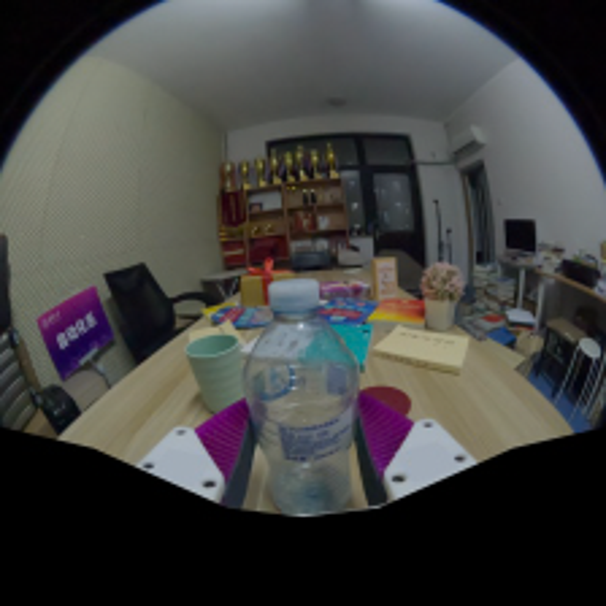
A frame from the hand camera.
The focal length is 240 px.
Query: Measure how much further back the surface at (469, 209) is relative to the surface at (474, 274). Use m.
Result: It's 1.08 m deeper.
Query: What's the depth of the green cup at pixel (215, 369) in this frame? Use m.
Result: About 0.29 m.
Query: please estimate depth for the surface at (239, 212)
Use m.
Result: Approximately 3.19 m.
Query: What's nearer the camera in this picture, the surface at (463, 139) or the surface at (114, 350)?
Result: Should be the surface at (114, 350).
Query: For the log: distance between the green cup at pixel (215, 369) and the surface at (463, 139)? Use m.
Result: About 3.88 m apart.
